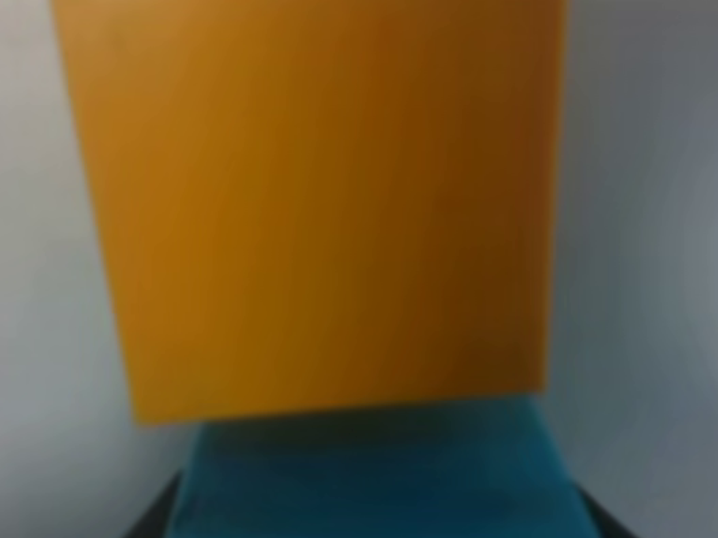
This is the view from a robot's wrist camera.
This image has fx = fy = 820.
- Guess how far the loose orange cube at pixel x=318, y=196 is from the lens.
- 3.7 inches.
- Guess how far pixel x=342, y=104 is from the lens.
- 3.6 inches.
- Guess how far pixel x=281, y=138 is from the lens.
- 3.6 inches.
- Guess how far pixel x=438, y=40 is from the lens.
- 3.5 inches.
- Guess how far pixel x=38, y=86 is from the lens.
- 5.0 inches.
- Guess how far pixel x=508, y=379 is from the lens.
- 4.1 inches.
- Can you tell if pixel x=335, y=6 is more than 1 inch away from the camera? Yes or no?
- Yes.
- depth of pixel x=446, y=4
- 3.5 inches.
